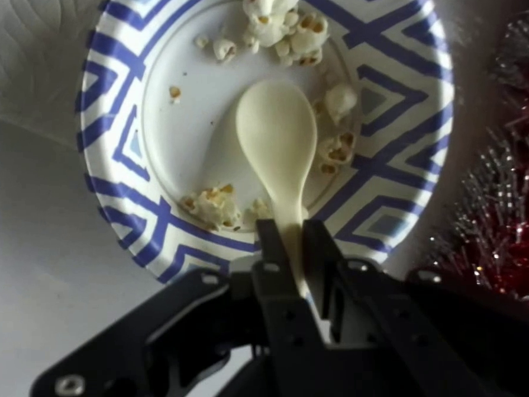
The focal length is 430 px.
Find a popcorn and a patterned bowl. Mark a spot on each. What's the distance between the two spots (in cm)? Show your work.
Popcorn: pixel (212, 205), depth ~ 18.5 cm
Patterned bowl: pixel (143, 137), depth ~ 17.4 cm
Gap in the image plane ~ 3.9 cm
Depth gap = 18.5 - 17.4 = 1.1 cm
Total distance = sqrt(gap in the image plane**2 + depth gap**2) = sqrt(3.9**2 + 1.1**2) = 4.1 cm
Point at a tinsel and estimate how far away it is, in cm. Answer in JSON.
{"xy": [514, 246], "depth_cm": 21.4}
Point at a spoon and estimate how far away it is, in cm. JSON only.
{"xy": [274, 119], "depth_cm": 18.4}
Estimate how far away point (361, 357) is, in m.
0.093
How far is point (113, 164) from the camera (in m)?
0.144
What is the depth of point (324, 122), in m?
0.205
